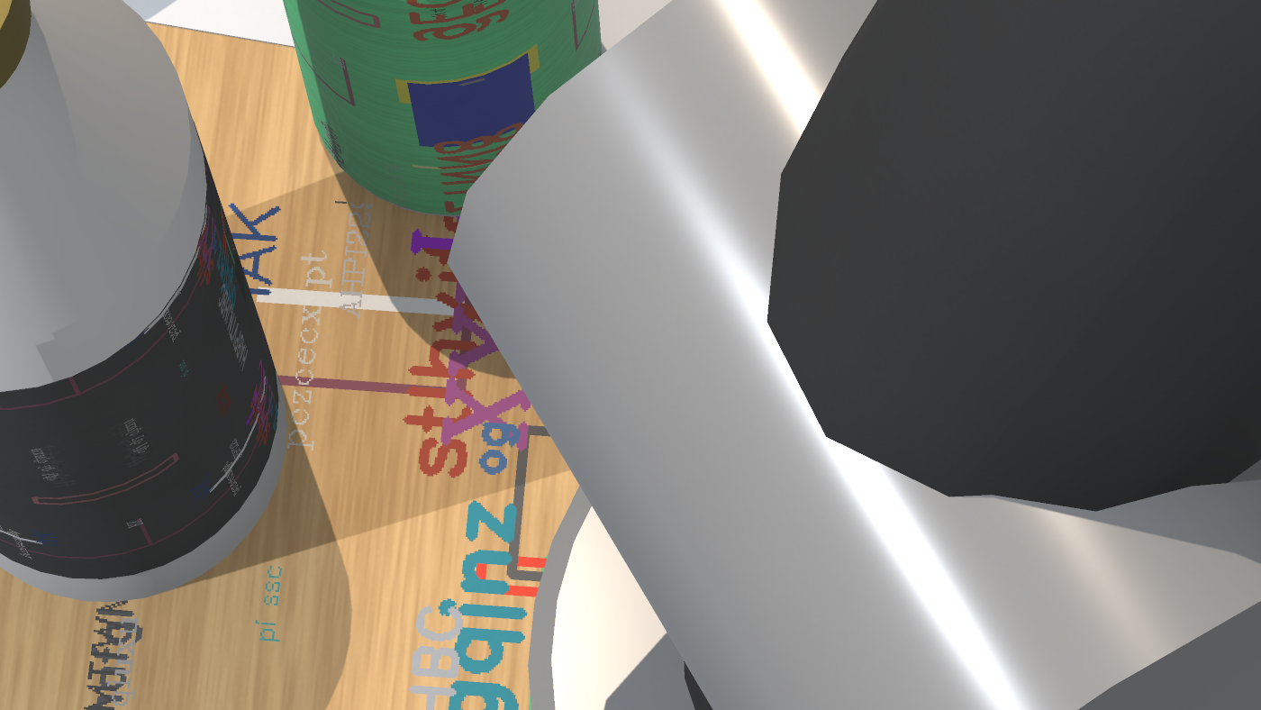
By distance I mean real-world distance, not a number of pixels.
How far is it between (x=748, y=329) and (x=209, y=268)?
5.48 inches

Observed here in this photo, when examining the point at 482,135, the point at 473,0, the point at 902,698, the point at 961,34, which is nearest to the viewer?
the point at 961,34

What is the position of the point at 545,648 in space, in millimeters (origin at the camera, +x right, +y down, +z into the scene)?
(-14, 48, 677)

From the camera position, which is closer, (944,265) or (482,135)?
(944,265)

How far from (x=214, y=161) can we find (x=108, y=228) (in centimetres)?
16.0

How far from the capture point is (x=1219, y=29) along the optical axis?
1.371 feet

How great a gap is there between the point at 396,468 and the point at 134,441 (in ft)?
0.29

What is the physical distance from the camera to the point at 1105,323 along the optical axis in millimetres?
460

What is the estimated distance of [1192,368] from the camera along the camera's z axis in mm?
465

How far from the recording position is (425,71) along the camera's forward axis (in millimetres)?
670

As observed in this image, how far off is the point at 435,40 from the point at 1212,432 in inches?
8.33

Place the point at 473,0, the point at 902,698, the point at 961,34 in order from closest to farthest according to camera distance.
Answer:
the point at 961,34
the point at 902,698
the point at 473,0

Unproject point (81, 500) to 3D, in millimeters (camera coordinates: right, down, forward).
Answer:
(-88, 23, 660)

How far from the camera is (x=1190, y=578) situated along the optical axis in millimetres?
491

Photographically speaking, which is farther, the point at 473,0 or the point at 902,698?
the point at 473,0

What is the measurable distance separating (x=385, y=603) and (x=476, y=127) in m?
0.09

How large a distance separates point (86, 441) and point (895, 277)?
0.19 m

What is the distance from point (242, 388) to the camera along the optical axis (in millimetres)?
672

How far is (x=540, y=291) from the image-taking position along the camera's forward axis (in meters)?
0.53

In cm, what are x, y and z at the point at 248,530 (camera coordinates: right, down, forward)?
(-6.6, 3.0, 71.8)

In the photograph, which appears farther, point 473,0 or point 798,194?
point 473,0

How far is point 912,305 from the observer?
0.48 meters

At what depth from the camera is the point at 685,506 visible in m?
0.52
